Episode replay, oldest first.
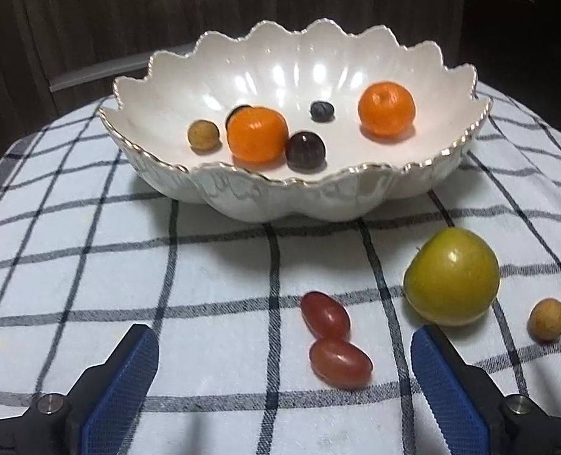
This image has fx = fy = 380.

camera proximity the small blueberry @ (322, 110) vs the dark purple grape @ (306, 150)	dark purple grape
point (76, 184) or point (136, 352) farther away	point (76, 184)
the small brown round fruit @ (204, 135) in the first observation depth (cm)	27.4
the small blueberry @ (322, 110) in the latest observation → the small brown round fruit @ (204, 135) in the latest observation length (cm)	10.1
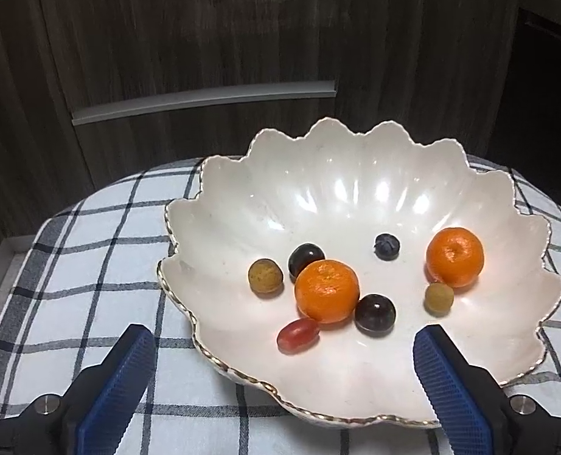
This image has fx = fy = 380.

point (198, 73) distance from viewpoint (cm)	68.9
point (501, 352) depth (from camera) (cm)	19.4
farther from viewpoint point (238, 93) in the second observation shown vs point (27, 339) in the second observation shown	point (238, 93) in the second observation shown
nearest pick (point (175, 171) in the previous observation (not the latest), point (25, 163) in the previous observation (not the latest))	point (175, 171) in the previous observation (not the latest)
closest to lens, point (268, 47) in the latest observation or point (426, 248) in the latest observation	point (426, 248) in the latest observation
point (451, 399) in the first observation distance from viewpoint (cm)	7.9
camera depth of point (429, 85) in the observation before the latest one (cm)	28.7
